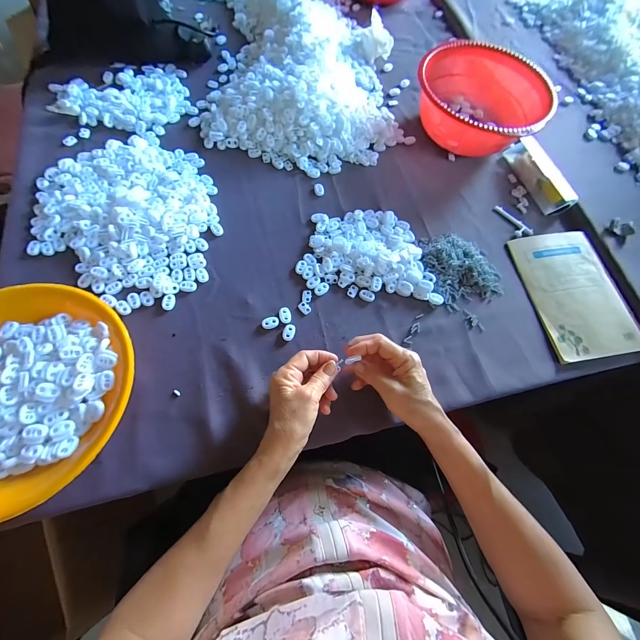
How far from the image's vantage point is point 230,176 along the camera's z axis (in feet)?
1.599

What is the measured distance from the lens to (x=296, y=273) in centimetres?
42.6

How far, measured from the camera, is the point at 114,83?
1.781ft

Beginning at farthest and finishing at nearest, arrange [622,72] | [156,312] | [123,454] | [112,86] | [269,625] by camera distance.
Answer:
[622,72] > [112,86] > [156,312] > [123,454] > [269,625]

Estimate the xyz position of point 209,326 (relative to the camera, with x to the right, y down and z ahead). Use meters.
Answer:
(-0.148, 0.009, 0.389)

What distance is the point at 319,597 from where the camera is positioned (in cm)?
21.6

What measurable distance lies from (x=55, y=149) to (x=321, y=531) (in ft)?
2.229

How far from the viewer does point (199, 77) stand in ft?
1.884

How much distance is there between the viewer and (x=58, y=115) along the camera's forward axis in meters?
0.505

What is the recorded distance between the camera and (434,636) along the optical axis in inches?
7.56

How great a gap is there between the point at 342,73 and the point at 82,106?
475 mm

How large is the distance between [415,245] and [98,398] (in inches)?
18.63

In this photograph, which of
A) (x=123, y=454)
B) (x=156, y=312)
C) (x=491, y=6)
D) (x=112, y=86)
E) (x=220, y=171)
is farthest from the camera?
(x=491, y=6)

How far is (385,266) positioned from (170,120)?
472 mm

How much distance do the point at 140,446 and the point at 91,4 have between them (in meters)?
0.750

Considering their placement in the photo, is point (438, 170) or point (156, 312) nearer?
point (156, 312)

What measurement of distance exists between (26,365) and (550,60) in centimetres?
119.9

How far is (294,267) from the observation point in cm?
43.0

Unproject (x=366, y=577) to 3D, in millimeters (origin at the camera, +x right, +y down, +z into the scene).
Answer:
(38, 210, 237)

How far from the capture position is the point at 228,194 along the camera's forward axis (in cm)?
47.2

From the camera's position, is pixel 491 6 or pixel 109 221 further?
pixel 491 6

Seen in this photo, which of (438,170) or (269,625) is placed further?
(438,170)

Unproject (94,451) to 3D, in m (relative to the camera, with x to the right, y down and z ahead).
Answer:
(-0.226, 0.132, 0.291)
